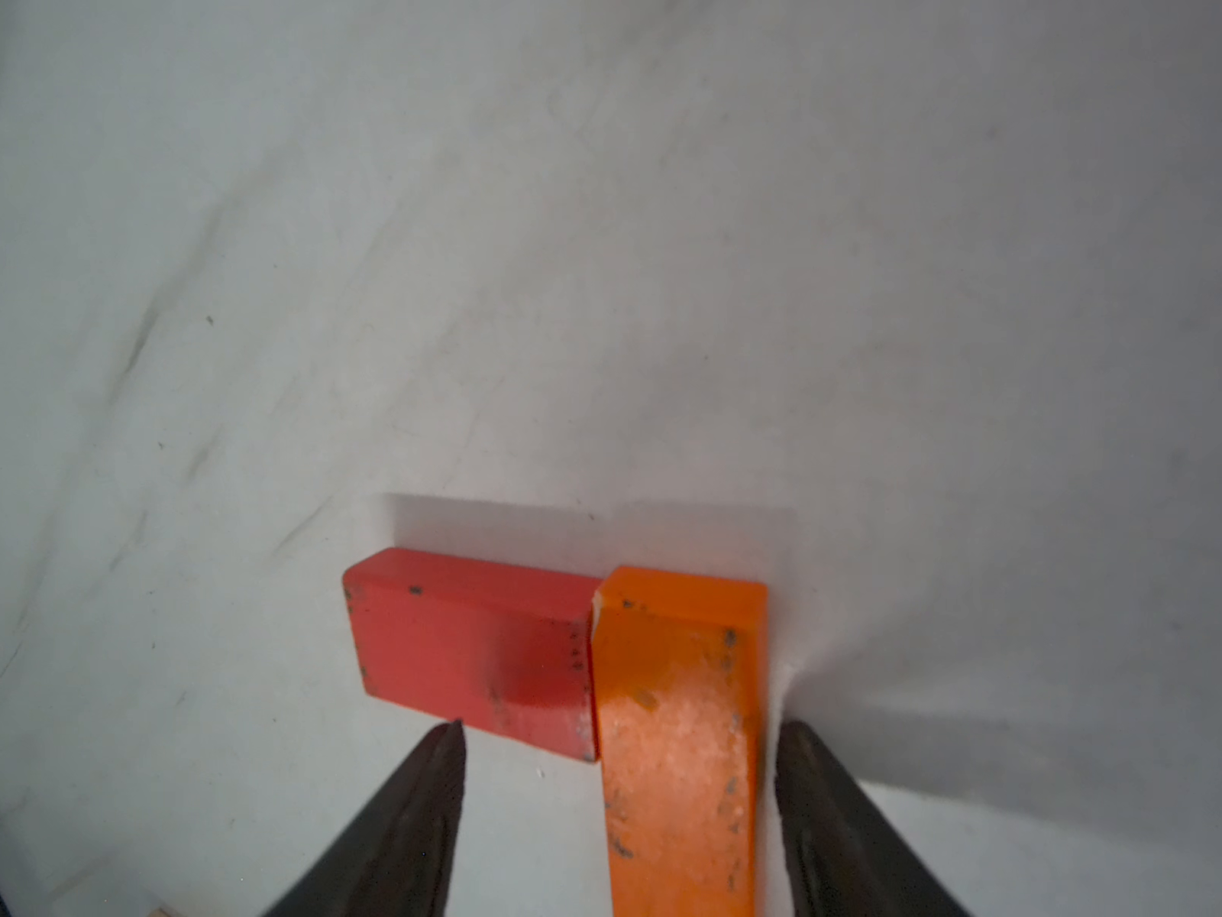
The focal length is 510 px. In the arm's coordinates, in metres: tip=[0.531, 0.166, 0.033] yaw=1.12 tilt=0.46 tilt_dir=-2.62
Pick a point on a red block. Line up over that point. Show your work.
Red block: at (469, 632)
Where the gripper would land: (624, 751)
Error right in the picture ≈ -0.032 m
Error up in the picture ≈ 0.017 m
Picture right, in the arm's axes = (cos(yaw), sin(yaw)) = (cos(1.12), sin(1.12)) = (0.436, 0.900)
Picture up, in the arm's axes = (-sin(yaw), cos(yaw)) = (-0.900, 0.436)
Move = error right * picture right + error up * picture up = -0.032 * (0.436, 0.900) + 0.017 * (-0.900, 0.436) = (-0.029, -0.021) m
Target = tip + move = (0.531, 0.166) + (-0.029, -0.021) = (0.502, 0.145) m
Distance to move = sqrt((-0.029)^2 + (-0.021)^2) = 0.036 m
Lined up before moving (within 0.02 m)? 0.036 >= 0.02, so no
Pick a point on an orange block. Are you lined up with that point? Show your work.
Orange block: at (677, 647)
Where the gripper would land: (624, 751)
Error right in the picture ≈ 0.010 m
Error up in the picture ≈ 0.025 m
Picture right, in the arm's axes = (cos(yaw), sin(yaw)) = (cos(1.12), sin(1.12)) = (0.436, 0.900)
Picture up, in the arm's axes = (-sin(yaw), cos(yaw)) = (-0.900, 0.436)
Move = error right * picture right + error up * picture up = 0.010 * (0.436, 0.900) + 0.025 * (-0.900, 0.436) = (-0.018, 0.020) m
Target = tip + move = (0.531, 0.166) + (-0.018, 0.020) = (0.513, 0.186) m
Distance to move = sqrt((-0.018)^2 + 0.020^2) = 0.027 m
Lined up (within 0.02 m)? 0.027 >= 0.02, so no
